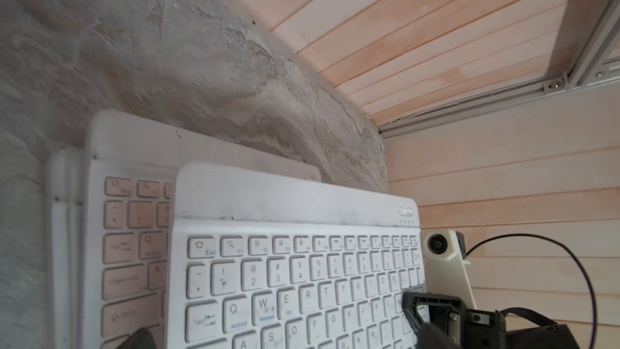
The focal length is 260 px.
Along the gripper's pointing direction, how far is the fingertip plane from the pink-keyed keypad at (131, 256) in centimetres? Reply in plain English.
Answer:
Looks like 5.3 centimeters.
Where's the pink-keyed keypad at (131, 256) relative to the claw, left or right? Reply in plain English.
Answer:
I'd say left.
